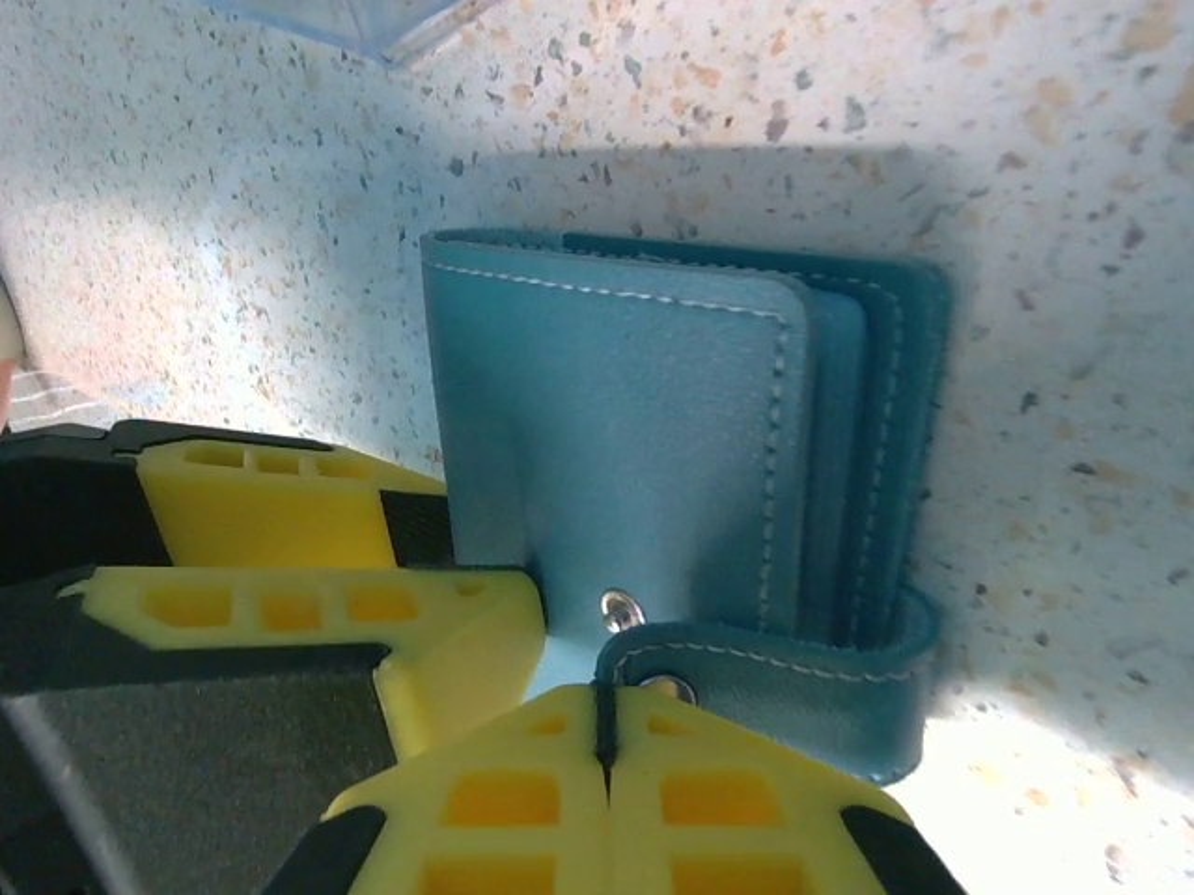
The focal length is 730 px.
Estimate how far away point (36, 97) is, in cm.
26.8
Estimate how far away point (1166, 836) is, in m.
0.09
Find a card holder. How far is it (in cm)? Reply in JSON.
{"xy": [685, 427], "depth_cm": 9.3}
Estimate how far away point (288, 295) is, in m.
0.19
